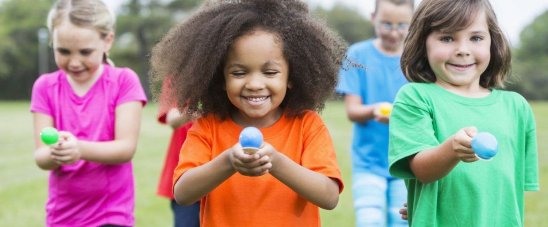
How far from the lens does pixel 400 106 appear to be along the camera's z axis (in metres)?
2.76

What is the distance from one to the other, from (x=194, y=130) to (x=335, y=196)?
0.73 m

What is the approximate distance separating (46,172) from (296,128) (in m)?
9.33

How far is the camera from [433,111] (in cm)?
271

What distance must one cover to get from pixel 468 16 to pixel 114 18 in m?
2.45

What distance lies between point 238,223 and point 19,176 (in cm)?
871

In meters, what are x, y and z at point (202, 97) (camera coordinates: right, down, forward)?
(-0.35, -0.08, 2.81)

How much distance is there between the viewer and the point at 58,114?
3674 millimetres

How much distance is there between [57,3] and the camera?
385 centimetres

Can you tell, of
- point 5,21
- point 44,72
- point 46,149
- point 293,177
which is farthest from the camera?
point 5,21

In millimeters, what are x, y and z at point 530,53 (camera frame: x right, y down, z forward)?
(32299, -7530, 72500)

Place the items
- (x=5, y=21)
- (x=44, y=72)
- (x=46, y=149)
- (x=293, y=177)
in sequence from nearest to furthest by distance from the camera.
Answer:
(x=293, y=177), (x=46, y=149), (x=44, y=72), (x=5, y=21)

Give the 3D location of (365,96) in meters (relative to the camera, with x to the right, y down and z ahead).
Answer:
(0.71, -0.13, 4.47)

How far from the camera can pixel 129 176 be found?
381 centimetres

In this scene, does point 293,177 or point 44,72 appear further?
point 44,72

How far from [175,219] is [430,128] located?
8.45ft

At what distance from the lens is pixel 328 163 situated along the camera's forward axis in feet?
8.59

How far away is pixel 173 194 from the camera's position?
8.64ft

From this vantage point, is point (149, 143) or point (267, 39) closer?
point (267, 39)

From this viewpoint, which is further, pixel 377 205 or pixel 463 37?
pixel 377 205

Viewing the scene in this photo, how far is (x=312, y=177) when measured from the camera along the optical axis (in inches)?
98.1

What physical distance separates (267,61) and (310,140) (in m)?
0.43

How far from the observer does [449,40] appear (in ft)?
9.26
